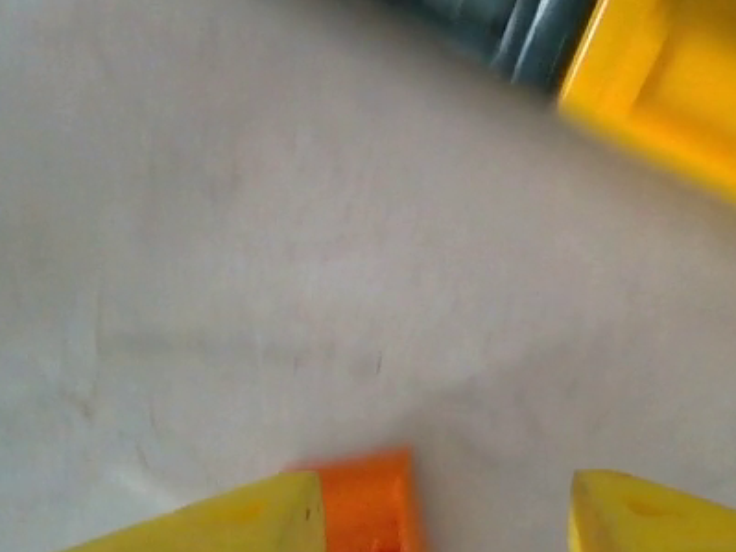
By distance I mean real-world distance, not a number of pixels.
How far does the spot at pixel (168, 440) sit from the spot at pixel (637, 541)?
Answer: 15.2 centimetres
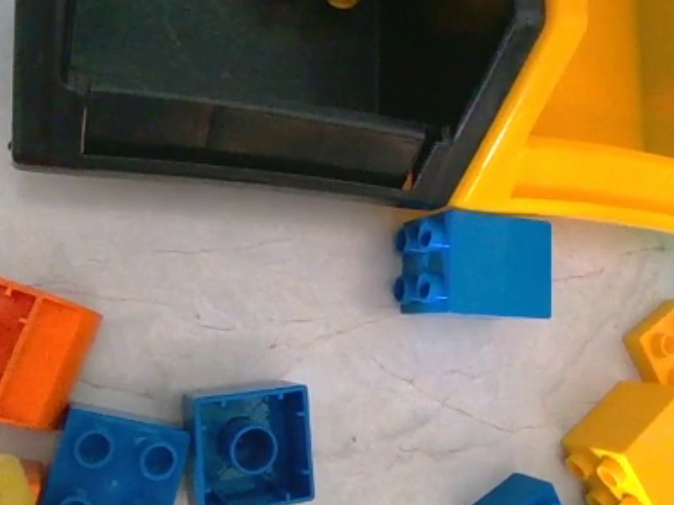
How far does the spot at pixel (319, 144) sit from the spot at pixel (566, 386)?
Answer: 14.0 centimetres
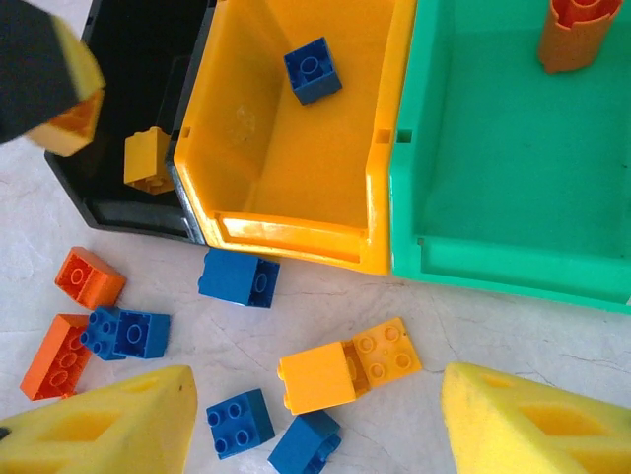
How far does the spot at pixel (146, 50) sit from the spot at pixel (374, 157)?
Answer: 25.2 centimetres
